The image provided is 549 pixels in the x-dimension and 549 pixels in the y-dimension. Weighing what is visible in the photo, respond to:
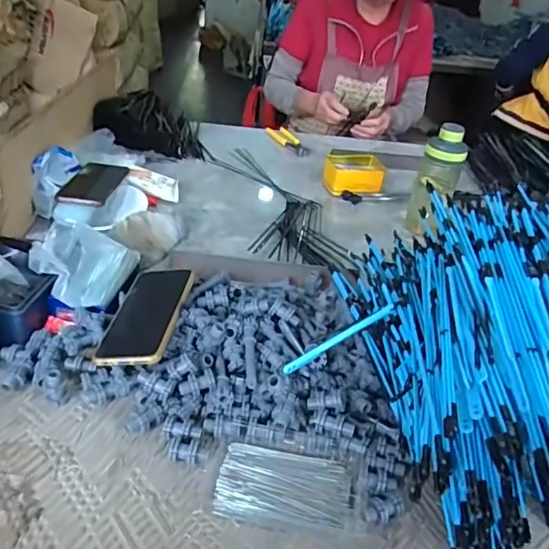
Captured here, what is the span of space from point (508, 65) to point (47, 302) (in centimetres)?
195.9

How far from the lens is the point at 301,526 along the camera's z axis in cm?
45.6

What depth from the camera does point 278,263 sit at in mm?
775

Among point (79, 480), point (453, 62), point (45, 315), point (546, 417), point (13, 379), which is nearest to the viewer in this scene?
point (546, 417)

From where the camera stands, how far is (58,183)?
2.736 ft

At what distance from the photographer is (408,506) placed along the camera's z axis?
482 millimetres

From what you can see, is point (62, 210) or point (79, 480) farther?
point (62, 210)

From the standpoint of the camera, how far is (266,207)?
0.97m

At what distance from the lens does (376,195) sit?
1.07 m

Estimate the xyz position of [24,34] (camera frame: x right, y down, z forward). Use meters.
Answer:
(-1.156, -1.108, 2.442)

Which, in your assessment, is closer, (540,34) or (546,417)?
(546,417)

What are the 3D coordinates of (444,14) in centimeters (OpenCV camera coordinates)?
(81.7, -124.7, 254.4)

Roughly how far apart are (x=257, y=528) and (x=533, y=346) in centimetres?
28.7

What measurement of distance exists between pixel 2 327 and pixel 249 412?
0.29 meters

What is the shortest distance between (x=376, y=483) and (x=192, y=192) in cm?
65.0

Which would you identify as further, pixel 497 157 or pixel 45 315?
pixel 497 157

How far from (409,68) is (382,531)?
4.238 feet

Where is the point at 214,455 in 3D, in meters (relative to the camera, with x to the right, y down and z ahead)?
(-0.059, 0.178, 0.501)

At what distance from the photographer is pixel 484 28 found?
8.329 feet

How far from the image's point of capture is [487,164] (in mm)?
1213

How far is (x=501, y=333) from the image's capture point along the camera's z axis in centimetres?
45.9

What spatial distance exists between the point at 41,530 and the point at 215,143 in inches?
35.96

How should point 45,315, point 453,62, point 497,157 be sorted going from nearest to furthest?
point 45,315 → point 497,157 → point 453,62
